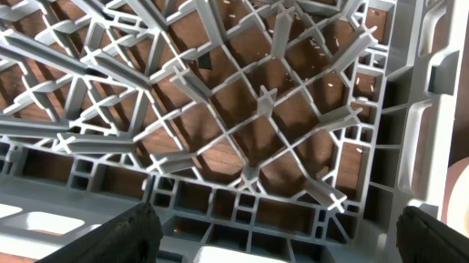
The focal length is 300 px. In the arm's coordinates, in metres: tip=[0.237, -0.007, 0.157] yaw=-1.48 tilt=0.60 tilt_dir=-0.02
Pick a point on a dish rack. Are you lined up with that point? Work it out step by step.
Dish rack: at (50, 177)
Spot straight below the gripper: (262, 179)
Error right in the image ≈ -0.178 m
Error up in the image ≈ 0.001 m
Image right, in the arm's axes = (cos(yaw), sin(yaw)) = (cos(-1.48), sin(-1.48)) = (0.091, -0.996)
Image up, in the arm's axes = (-sin(yaw), cos(yaw)) = (0.996, 0.091)
Move = error right × image right + error up × image up = -0.178 × (0.091, -0.996) + 0.001 × (0.996, 0.091) = (-0.015, 0.177) m
New position = tip + move = (0.237, -0.007) + (-0.015, 0.177) = (0.222, 0.170) m
Length of the move = √((-0.015)² + 0.177²) = 0.178 m
Lined up (within 0.02 m)? 0.178 ≥ 0.02, so no
